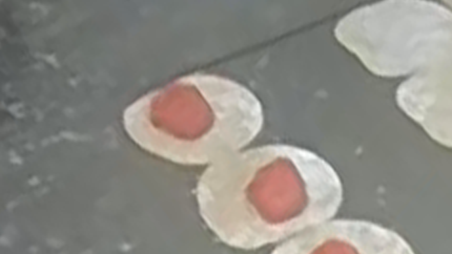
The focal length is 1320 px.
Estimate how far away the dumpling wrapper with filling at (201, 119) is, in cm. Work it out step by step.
Edges: (138, 145), (254, 94)
Real size ≈ 7.9 cm
Size in pixels = √((254 - 138)² + (145 - 94)²) = 127 px
Distance from the camera = focal length · real size / size in pixels = 1320 · 7.9 / 127 = 82.1 cm
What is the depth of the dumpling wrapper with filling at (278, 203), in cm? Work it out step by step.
Edges: (202, 218), (334, 168)
Real size ≈ 8.2 cm
Size in pixels = √((334 - 202)² + (218 - 168)²) = 141 px
Distance from the camera = focal length · real size / size in pixels = 1320 · 8.2 / 141 = 76.8 cm
